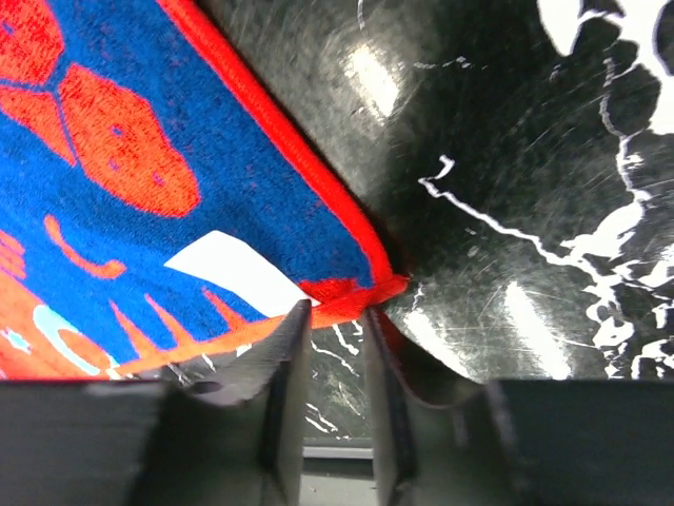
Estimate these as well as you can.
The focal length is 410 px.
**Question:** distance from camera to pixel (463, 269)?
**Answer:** 12.4 cm

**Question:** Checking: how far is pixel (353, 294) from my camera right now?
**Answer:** 14.4 cm

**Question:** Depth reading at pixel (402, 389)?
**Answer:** 7.3 cm

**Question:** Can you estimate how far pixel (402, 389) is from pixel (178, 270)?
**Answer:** 13.2 cm

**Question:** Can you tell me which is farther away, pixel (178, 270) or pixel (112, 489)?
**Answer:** pixel (178, 270)

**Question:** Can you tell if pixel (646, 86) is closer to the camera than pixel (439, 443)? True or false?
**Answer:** false

